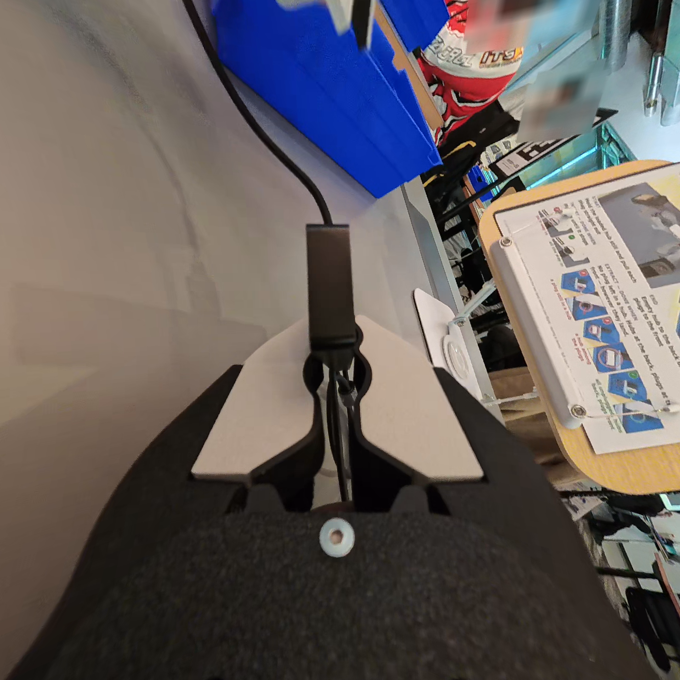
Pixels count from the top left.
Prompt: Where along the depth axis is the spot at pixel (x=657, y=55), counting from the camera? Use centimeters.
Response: 351.8 cm

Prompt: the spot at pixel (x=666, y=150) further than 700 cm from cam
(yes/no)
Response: no

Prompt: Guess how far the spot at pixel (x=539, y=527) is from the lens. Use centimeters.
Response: 5.4 cm

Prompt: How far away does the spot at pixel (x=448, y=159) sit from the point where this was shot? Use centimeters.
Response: 126.6 cm

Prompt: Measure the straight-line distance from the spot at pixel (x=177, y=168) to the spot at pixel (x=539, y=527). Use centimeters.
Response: 24.7 cm

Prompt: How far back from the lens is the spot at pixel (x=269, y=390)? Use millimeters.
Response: 85 mm

